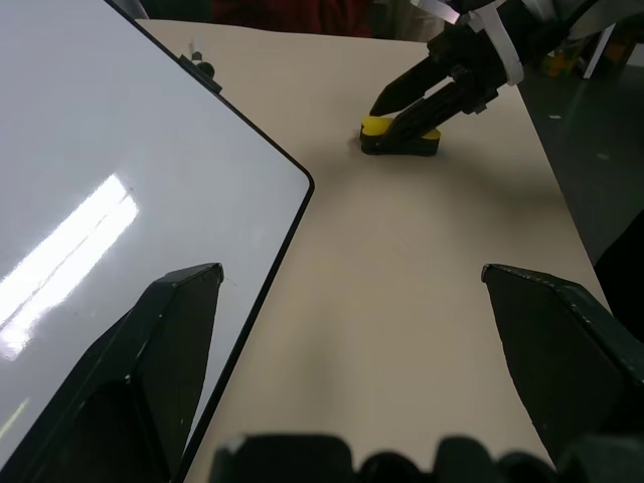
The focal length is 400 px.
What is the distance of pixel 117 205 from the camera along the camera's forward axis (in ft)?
0.617

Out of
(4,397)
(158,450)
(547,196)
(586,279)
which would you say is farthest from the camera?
(547,196)

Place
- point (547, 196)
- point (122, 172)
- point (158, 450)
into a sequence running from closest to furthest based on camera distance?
point (158, 450) → point (122, 172) → point (547, 196)

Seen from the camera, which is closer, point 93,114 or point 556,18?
point 93,114

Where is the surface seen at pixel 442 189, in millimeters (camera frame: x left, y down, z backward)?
(-94, -43, -315)

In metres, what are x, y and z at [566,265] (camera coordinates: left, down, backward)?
(-0.162, 0.014, -0.263)

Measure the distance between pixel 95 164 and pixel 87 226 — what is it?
3.6 cm

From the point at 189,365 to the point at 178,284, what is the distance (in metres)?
0.016

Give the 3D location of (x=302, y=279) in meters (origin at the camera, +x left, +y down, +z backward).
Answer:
(0.013, 0.021, -0.241)

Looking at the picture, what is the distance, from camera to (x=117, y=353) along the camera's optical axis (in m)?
0.061

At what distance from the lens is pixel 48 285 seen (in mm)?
154

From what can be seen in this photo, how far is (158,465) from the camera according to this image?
6.7 cm

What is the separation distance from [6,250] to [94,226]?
34mm

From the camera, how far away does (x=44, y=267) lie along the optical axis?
0.514ft

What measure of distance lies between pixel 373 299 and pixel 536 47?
20.9cm

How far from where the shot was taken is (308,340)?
0.212m

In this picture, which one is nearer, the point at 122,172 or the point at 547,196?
the point at 122,172

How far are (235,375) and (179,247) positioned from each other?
0.070m

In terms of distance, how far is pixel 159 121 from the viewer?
9.00 inches

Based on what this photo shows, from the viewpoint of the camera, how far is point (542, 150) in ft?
1.200

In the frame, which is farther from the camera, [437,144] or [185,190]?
[437,144]

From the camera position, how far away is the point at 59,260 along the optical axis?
16.1cm

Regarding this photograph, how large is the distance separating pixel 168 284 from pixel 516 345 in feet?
0.245
